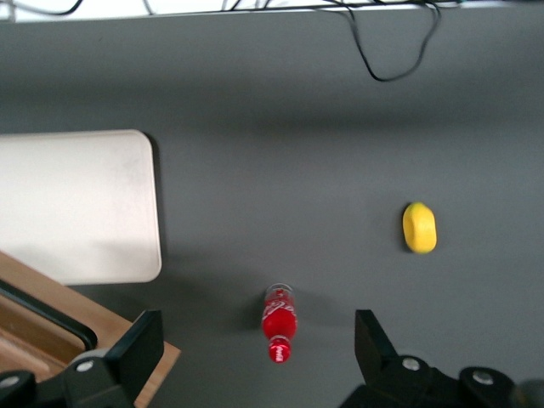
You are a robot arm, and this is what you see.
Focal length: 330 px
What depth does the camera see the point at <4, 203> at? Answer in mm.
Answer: 585 millimeters
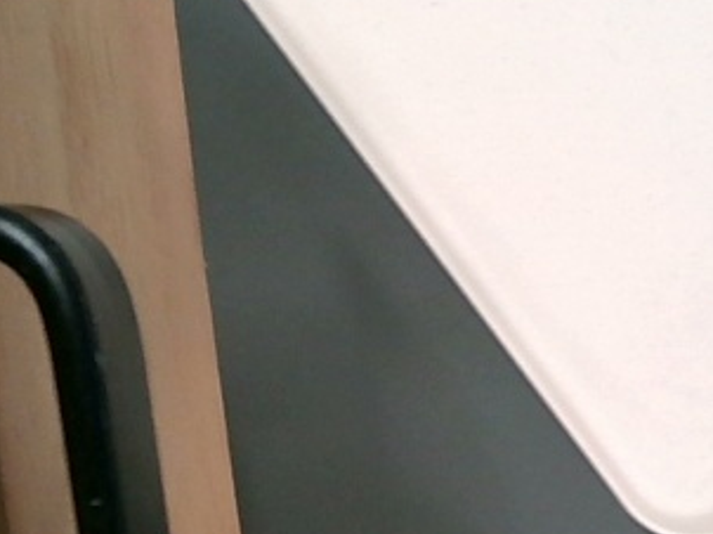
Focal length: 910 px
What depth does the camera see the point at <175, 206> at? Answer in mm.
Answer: 264 millimeters
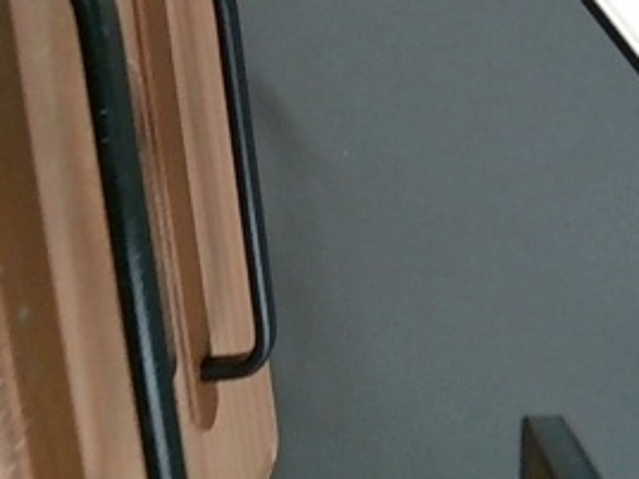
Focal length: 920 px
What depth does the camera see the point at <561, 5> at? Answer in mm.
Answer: 450 millimeters
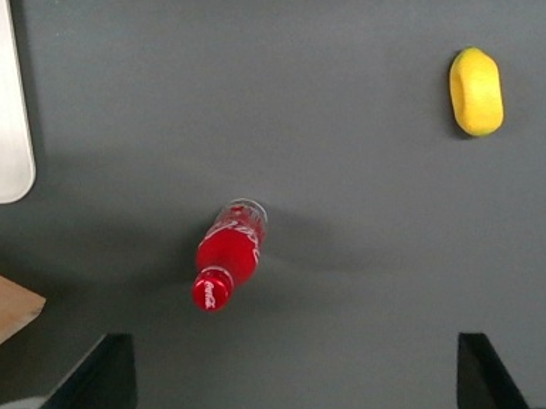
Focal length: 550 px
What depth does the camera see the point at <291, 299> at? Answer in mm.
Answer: 613 millimeters
